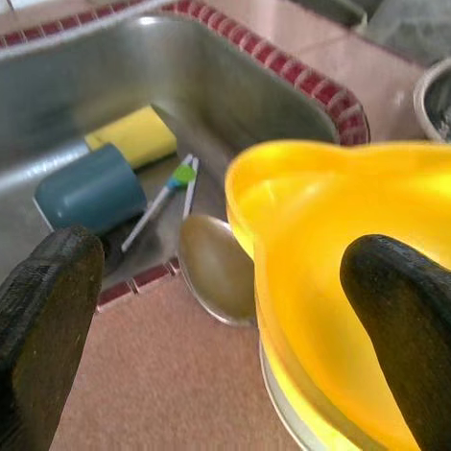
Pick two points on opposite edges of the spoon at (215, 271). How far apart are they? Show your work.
Actual size ≈ 4.4 cm
Edge pixels: (214, 218), (217, 319)
Size in the image = sqrt((217 - 214)^2 + (319 - 218)^2) = 101 px
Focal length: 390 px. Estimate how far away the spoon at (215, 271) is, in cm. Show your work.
Depth = focal length * actual size / size in the image = 390 * 4.4 / 101 = 17.0 cm
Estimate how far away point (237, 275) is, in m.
0.166
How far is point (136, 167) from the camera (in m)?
0.461
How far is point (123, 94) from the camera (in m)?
0.457
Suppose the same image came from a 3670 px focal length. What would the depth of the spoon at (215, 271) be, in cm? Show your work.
Depth = focal length * actual size / size in the image = 3670 * 4.4 / 101 = 159.9 cm
